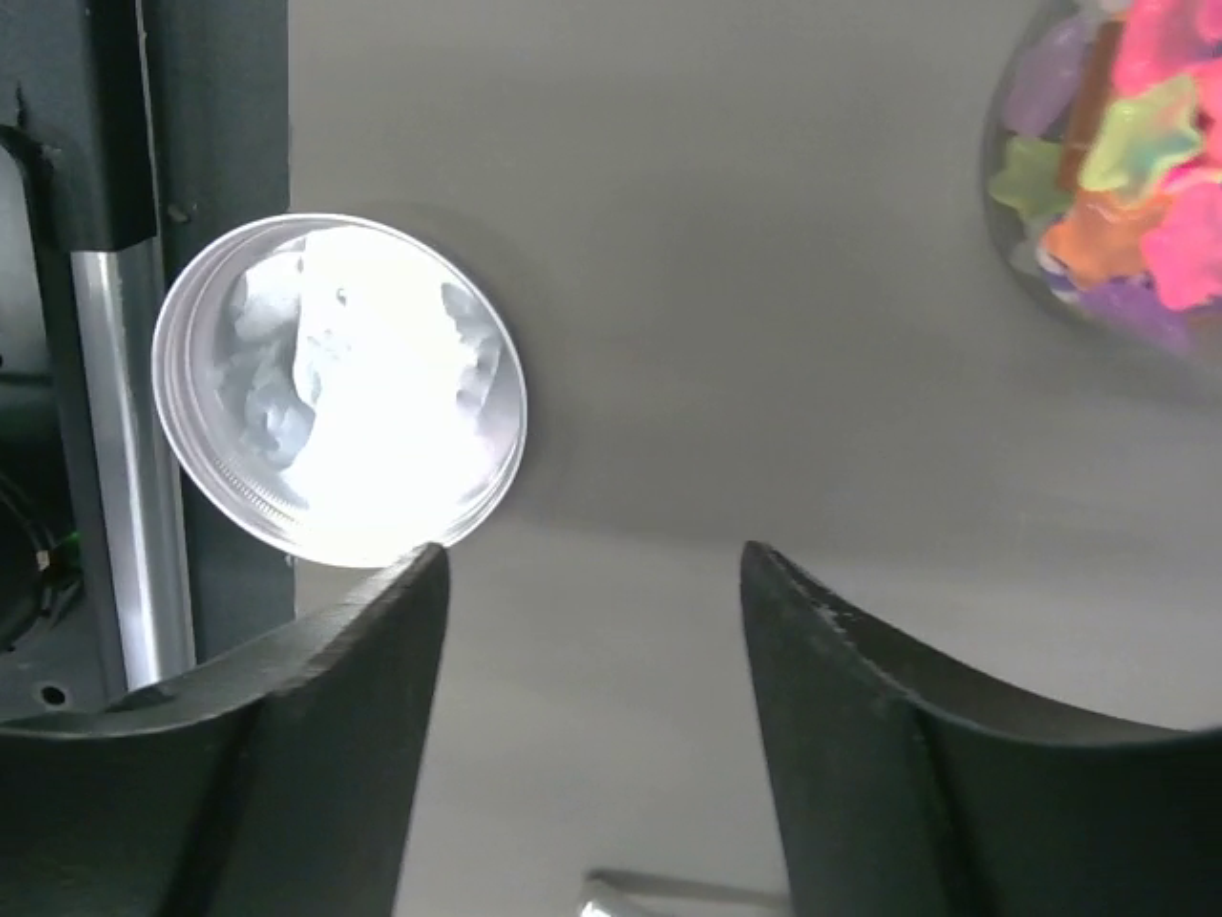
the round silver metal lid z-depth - 18.5 cm.
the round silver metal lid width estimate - 9.0 cm.
